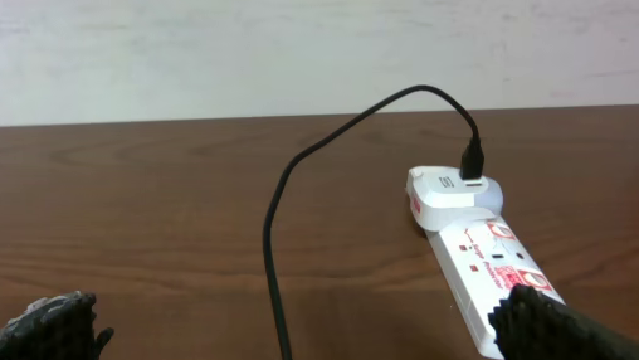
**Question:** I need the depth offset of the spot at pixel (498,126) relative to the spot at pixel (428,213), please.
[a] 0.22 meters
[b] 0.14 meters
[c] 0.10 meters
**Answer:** a

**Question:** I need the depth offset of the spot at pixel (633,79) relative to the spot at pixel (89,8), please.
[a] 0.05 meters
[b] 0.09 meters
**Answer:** b

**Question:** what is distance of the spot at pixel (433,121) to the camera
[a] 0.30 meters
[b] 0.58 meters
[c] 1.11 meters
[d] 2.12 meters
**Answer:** b

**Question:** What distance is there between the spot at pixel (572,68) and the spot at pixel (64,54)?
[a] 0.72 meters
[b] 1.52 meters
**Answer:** a

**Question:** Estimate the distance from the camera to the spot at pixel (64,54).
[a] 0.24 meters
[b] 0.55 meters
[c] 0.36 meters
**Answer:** b

